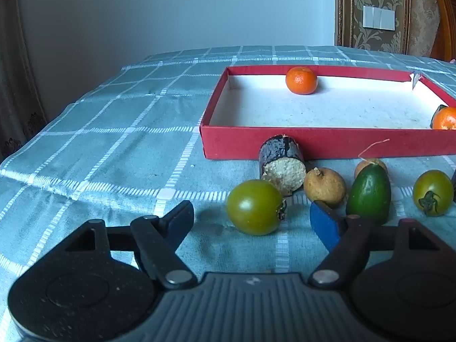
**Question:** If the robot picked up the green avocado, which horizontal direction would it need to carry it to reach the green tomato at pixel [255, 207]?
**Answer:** left

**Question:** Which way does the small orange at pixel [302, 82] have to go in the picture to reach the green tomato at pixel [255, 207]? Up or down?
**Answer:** down

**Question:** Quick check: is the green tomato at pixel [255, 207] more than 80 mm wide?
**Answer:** No

